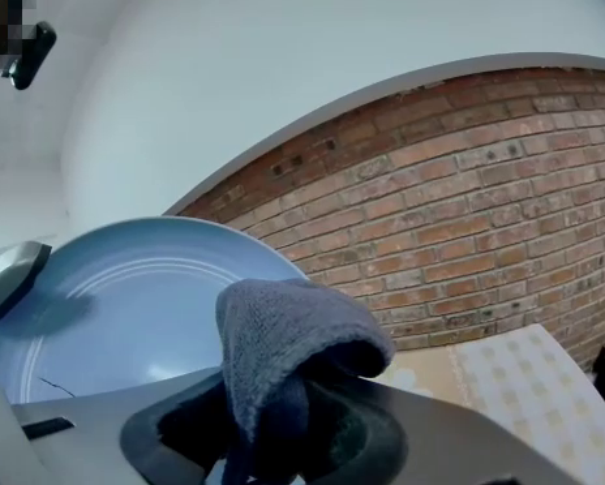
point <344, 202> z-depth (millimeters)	662
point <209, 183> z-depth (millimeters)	703
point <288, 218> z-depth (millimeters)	736
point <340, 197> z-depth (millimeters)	663
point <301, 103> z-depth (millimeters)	501
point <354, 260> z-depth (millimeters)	683
